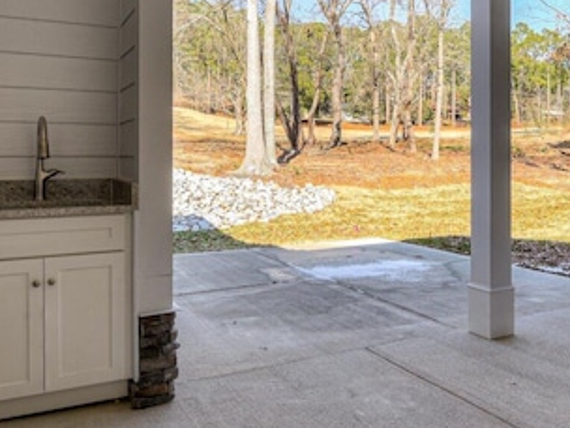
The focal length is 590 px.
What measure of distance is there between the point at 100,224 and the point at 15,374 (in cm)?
70

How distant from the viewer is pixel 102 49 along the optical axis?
3.22 metres

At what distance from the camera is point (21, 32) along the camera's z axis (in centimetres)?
309

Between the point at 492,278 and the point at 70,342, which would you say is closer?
the point at 70,342

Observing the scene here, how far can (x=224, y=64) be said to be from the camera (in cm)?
1357

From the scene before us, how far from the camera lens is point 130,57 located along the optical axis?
290cm

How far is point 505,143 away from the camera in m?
3.56

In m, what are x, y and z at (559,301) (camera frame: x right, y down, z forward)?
(2.18, 0.69, 4.52)

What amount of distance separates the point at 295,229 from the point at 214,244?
64.4 inches

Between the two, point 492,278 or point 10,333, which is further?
point 492,278

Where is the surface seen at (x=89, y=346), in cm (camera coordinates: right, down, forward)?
(-85, 57, 283)

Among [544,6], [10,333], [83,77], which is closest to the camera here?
[10,333]

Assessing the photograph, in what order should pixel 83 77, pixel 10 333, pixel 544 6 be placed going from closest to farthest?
1. pixel 10 333
2. pixel 83 77
3. pixel 544 6

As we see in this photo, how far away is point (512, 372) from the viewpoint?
10.0ft

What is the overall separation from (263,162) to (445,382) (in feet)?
29.9

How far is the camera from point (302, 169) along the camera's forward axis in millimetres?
12606

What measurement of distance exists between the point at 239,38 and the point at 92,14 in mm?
10393

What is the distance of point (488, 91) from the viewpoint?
3.51 meters

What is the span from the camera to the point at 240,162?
12.4 meters

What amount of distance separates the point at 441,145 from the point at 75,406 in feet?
41.8

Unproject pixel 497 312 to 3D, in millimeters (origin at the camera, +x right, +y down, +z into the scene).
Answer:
(1342, 611, 3633)

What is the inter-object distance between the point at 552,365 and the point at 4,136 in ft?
10.1

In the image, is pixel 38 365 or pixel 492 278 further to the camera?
pixel 492 278
